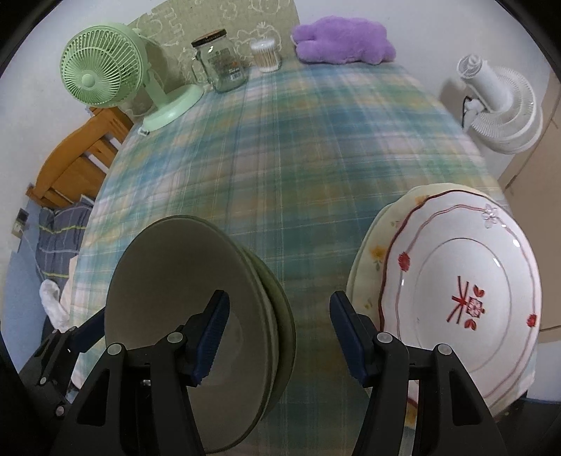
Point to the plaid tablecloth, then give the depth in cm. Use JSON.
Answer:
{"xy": [280, 168], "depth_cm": 24.1}

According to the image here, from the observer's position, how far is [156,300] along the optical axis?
0.129m

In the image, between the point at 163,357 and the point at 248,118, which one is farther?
the point at 248,118

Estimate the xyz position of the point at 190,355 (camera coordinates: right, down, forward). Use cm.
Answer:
(-3.2, 4.2, 6.7)

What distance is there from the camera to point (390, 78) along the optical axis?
285 mm

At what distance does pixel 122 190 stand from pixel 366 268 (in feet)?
1.337

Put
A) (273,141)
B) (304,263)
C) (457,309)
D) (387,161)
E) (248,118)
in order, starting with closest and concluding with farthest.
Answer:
(457,309) → (304,263) → (387,161) → (273,141) → (248,118)

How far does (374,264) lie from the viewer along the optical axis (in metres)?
0.134

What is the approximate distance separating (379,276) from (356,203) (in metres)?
0.095

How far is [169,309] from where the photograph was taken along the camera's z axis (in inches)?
5.19

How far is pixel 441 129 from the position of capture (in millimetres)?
216

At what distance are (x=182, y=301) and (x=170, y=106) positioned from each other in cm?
45.3

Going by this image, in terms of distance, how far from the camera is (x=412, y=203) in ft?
0.473

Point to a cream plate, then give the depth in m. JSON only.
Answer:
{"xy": [371, 253], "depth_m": 0.139}

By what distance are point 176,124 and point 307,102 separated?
0.261 m

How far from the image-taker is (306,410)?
139 millimetres

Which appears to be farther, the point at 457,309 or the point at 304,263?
the point at 304,263

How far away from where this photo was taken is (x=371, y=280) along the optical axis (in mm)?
131

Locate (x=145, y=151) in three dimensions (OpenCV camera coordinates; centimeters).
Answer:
(-26.9, -18.0, 35.0)
